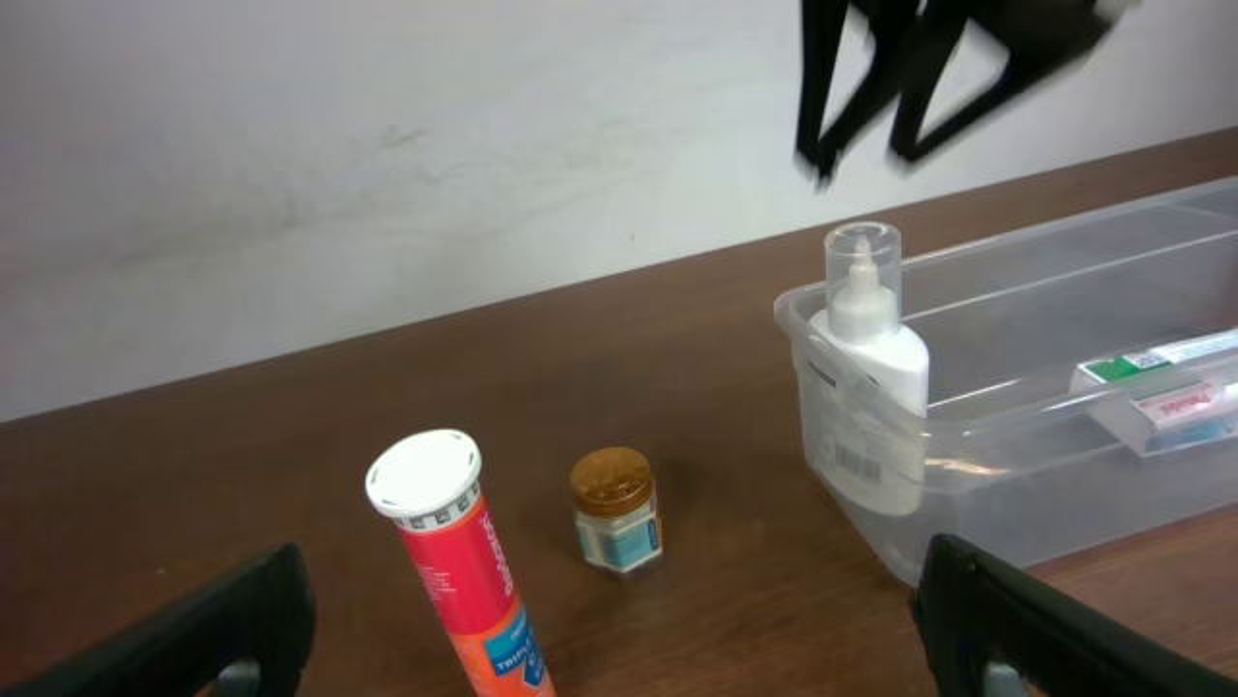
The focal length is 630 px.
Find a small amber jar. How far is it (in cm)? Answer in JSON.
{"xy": [612, 473], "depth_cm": 29.4}
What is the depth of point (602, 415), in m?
0.428
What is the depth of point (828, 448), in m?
0.308
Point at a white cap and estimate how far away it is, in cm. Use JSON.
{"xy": [428, 467], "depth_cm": 17.8}
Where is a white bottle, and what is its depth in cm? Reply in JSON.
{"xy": [857, 322], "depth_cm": 26.1}
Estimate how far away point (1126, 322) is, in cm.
36.5
